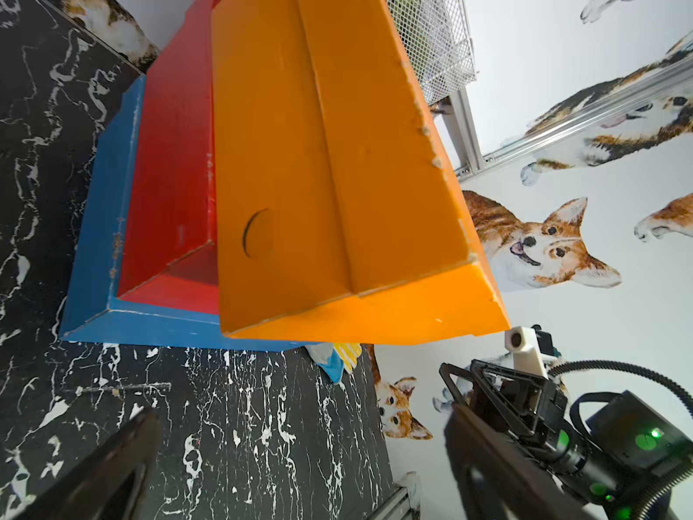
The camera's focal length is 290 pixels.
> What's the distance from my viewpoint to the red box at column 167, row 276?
about 19.6 cm
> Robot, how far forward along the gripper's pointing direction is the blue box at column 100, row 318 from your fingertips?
about 12.7 cm
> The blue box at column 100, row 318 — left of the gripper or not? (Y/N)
Y
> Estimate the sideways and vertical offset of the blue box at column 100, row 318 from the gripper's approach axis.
16.4 cm to the left, 5.9 cm down
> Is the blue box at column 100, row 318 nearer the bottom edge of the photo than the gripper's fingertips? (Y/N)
N
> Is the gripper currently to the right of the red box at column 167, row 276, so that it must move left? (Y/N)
Y
